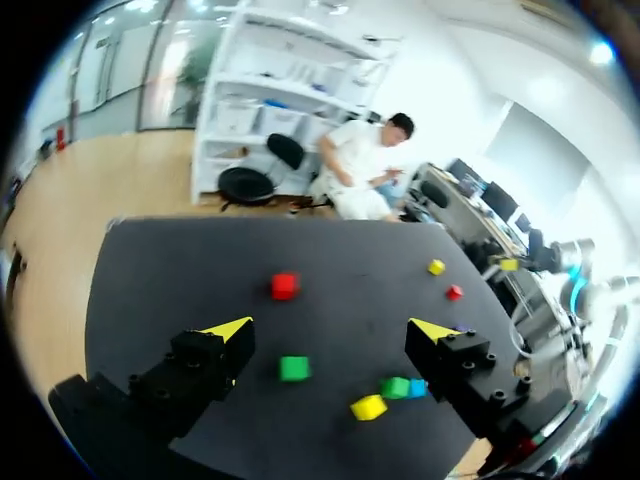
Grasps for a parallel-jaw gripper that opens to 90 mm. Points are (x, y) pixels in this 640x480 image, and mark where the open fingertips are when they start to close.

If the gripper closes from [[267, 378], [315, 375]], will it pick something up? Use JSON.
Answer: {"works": true}

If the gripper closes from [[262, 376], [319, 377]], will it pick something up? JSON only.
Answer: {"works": true}

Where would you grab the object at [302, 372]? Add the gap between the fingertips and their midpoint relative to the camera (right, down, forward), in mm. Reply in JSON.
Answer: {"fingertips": [[271, 370], [310, 370]], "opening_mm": 56, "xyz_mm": [-54, 175, 251]}

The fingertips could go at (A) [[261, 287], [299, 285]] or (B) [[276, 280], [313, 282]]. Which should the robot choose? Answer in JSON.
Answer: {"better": "A", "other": "finger_hits_object"}

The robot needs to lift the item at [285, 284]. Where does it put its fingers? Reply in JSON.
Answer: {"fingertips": [[262, 285], [301, 292]]}

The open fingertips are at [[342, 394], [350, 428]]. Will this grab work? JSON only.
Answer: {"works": false, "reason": "misses"}

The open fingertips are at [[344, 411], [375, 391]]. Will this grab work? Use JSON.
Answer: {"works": true}

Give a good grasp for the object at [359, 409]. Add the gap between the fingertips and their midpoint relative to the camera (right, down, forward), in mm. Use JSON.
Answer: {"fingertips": [[355, 388], [374, 426]], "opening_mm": 73, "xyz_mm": [52, 244, 242]}

